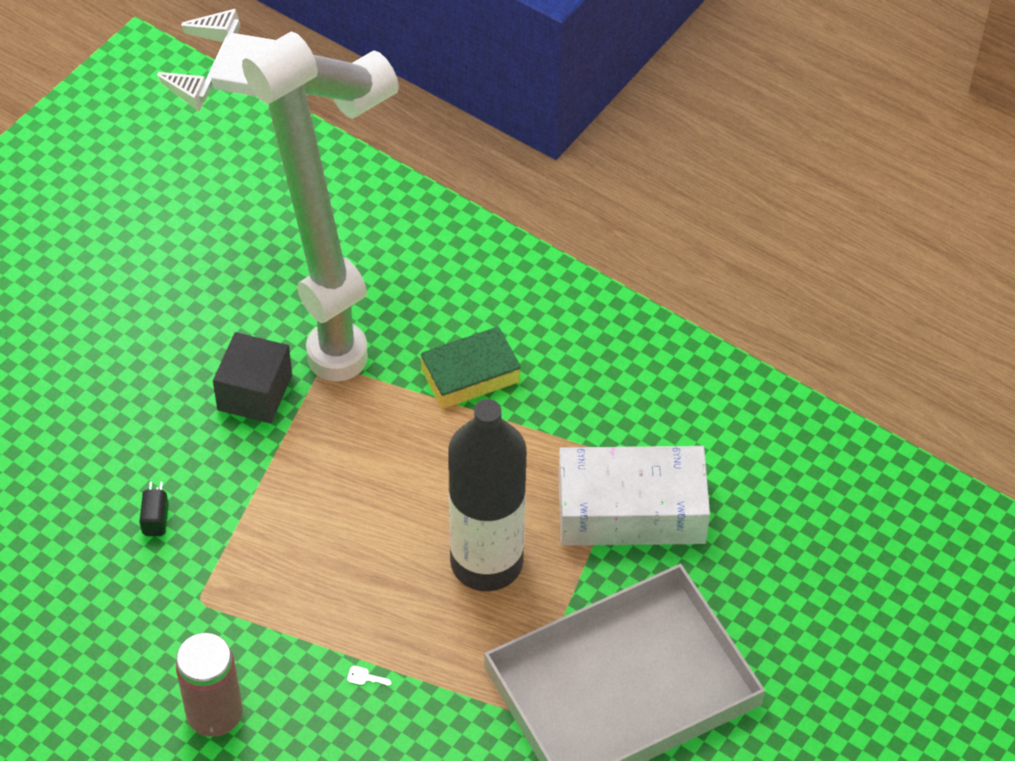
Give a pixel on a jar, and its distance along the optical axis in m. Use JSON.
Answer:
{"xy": [209, 684], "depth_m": 2.526}

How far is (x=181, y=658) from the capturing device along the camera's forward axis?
2532mm

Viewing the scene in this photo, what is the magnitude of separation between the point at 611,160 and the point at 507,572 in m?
1.757

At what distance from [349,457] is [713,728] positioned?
0.567 metres

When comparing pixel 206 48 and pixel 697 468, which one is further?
pixel 206 48

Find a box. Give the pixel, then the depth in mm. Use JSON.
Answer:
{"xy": [252, 377], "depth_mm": 2841}

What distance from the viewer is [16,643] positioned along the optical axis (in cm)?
269.3

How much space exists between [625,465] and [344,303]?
39.4 centimetres

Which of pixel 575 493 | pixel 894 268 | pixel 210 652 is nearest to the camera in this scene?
pixel 210 652

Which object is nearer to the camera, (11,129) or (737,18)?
(11,129)

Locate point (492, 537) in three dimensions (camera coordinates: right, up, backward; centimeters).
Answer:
(-1.7, -18.0, -264.3)

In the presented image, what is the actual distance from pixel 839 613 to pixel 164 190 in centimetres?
107.2

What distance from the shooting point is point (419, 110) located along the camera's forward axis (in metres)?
4.412

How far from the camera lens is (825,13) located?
4576 millimetres

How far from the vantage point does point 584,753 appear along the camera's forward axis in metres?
2.613

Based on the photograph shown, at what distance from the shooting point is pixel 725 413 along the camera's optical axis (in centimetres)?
289.7

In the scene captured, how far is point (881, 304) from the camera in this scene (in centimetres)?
414.7

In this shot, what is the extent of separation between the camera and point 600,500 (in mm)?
2739

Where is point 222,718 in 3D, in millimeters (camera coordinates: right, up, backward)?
(-319, -379, -2590)
